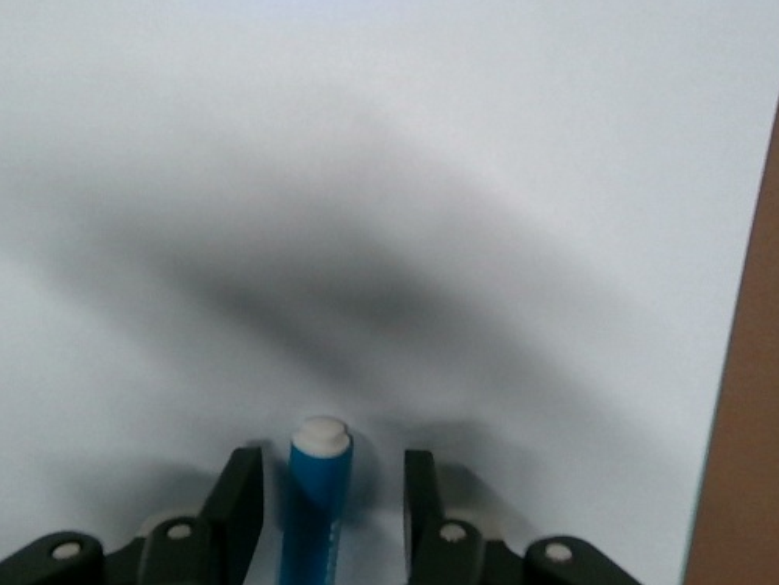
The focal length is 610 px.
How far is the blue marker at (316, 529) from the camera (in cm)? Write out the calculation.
Actual span ≈ 1.6 cm
Edges: (283, 525), (340, 533)
Span in pixels = √((340 − 283)² + (533 − 525)²) = 58 px
Distance = focal length × actual span / span in pixels = 610 × 1.6 / 58 = 16.8 cm
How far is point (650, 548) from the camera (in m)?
0.174
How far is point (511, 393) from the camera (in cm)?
16.6
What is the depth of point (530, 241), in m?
0.161
